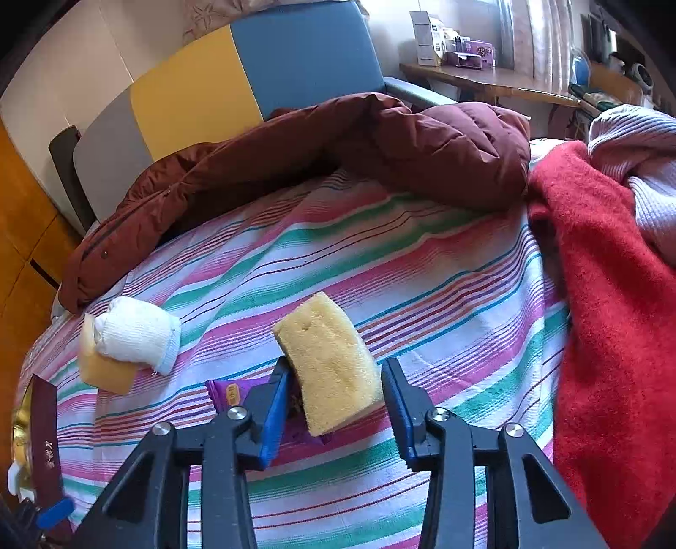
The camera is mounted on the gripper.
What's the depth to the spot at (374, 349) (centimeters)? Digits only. 16.2
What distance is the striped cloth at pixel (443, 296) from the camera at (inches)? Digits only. 6.7
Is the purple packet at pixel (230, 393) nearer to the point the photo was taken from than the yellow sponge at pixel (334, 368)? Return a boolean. false
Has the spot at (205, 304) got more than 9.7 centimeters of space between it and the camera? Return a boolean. true
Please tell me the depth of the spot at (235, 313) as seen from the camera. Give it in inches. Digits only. 7.5
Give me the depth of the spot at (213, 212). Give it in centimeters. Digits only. 28.3
